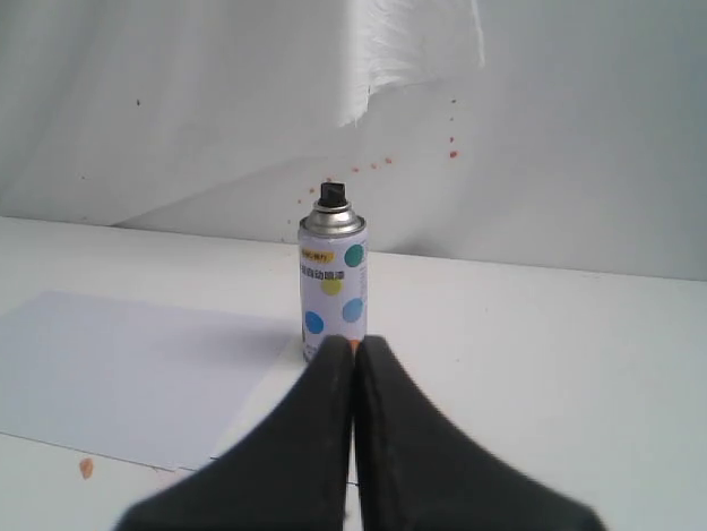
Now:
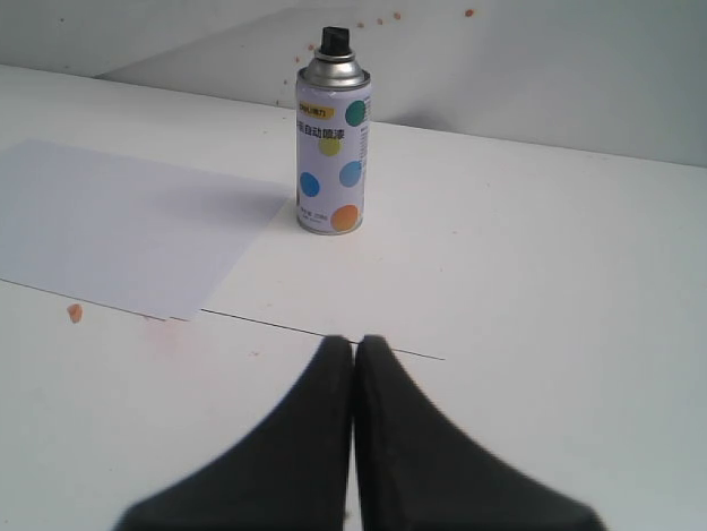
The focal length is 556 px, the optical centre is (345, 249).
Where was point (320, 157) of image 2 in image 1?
[323, 297]
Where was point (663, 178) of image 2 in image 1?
[657, 295]
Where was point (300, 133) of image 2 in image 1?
[303, 275]
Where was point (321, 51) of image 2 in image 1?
[320, 203]
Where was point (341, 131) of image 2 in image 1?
[341, 273]
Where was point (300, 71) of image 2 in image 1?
[301, 221]
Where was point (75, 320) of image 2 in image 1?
[86, 476]
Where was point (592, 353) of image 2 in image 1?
[605, 486]
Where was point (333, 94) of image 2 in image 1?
[332, 240]
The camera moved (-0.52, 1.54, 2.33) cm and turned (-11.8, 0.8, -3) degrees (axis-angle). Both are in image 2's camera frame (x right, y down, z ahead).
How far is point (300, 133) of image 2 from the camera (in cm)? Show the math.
Same point in image 1: (303, 275)
Lens distortion: small
Without the rotation = (303, 275) rotated by (11.8, -0.8, 3) degrees = (296, 157)
Parallax in y = 157 - 133 = 24 px
Pixels from centre = 157 - 249 = -92 px
Depth = (focal length * move down - pixels from centre * move ahead) / parallax = (556 * 1.54 - (-92) * 2.33) / 24 = (856.24 - (-214.36)) / 24 = 1070.6 / 24 = 44.6 cm
